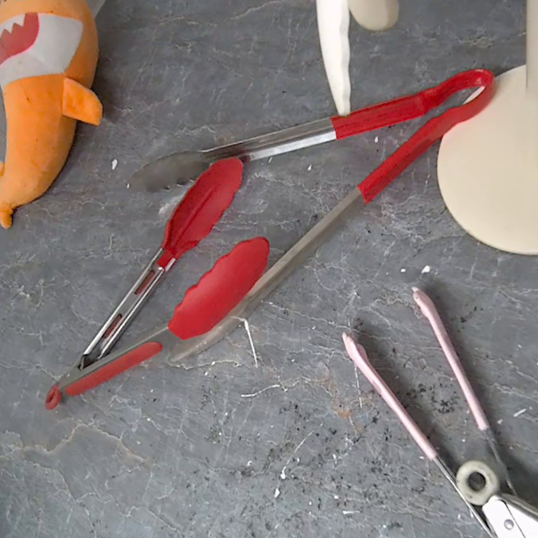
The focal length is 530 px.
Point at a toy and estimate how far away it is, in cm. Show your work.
Pixel: (42, 34)
Edge pixels: (4, 100), (97, 97)
Apparent size = sqrt((97 - 4)^2 + (100 - 97)^2) = 93 px
Actual size: about 8.3 cm
Depth = focal length * actual size / apparent size = 530 * 8.3 / 93 = 47.3 cm
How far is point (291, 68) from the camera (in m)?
0.474
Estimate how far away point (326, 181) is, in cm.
43.2
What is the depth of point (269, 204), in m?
0.446
